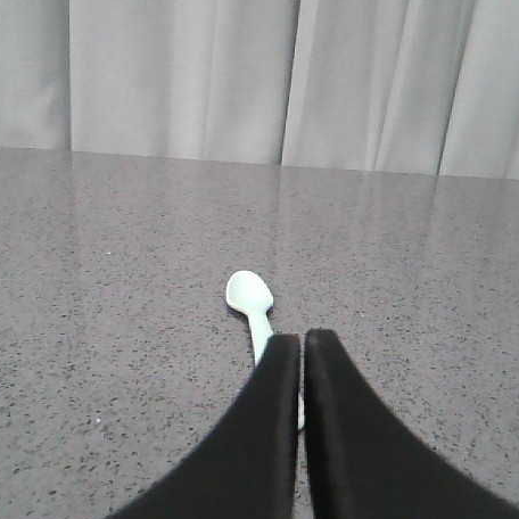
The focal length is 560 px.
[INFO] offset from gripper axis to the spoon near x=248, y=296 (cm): 3.0 to the left, then 11.3 down
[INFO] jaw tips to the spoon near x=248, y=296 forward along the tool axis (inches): 9.4
